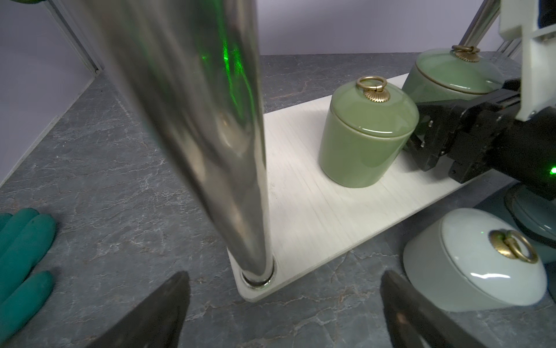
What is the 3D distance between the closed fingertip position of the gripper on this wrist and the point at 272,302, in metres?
0.134

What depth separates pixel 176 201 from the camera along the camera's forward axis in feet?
0.882

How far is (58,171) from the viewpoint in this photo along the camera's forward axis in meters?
0.296

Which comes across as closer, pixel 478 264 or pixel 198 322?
pixel 478 264

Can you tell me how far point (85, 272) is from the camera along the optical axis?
0.711ft

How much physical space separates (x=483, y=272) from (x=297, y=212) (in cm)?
14.8

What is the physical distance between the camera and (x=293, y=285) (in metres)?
0.213

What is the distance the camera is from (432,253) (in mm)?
179

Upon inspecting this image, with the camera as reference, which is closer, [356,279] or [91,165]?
[356,279]

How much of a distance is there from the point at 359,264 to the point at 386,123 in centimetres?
15.5

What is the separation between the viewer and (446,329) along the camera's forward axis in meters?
0.061

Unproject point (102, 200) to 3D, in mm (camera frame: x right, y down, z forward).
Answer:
(-245, 38, 269)

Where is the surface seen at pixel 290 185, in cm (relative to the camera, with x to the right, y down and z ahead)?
(1.1, 1.4, 21.1)

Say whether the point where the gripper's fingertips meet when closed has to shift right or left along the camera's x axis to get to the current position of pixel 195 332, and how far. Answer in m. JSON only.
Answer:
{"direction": "left", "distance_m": 0.083}

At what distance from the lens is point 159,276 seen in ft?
0.707

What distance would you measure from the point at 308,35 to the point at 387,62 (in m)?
0.226

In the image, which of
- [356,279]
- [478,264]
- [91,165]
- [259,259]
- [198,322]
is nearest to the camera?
[259,259]

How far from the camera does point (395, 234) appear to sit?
0.249 metres

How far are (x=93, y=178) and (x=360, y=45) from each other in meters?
0.679

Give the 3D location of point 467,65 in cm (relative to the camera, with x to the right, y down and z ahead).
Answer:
(17.8, -9.5, 18.5)

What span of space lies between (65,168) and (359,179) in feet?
1.390

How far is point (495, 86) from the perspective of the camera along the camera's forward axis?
17.6 cm

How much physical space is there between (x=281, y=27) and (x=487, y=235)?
22.11 inches

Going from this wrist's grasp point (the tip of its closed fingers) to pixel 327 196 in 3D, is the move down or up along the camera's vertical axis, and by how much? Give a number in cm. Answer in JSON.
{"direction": "up", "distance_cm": 2.6}

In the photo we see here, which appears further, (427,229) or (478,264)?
(427,229)

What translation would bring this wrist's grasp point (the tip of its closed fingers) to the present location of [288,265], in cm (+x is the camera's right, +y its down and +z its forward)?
(0.7, 2.4, 6.9)

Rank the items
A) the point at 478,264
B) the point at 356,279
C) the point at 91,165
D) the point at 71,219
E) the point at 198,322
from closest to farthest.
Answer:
the point at 478,264 < the point at 198,322 < the point at 356,279 < the point at 71,219 < the point at 91,165
